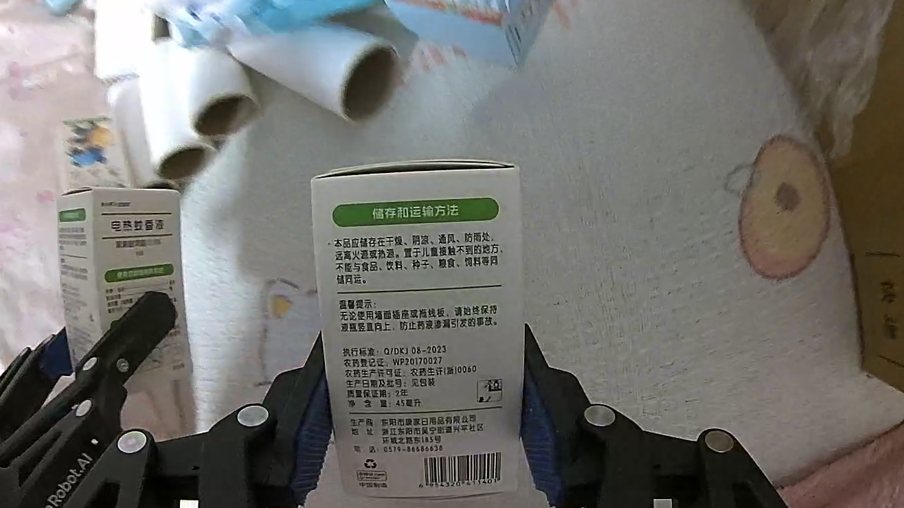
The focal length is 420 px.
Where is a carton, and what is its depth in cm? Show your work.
Location: (417, 245)
Endpoints: (322, 333), (523, 326)
Span in pixels = sqrt((523 - 322)^2 + (333 - 326)^2) = 201 px
Physical span: about 4.9 cm
Distance = focal length * physical span / span in pixels = 420 * 4.9 / 201 = 10.2 cm
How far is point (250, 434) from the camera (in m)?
0.074
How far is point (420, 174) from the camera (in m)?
0.095
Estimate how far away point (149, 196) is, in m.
0.183
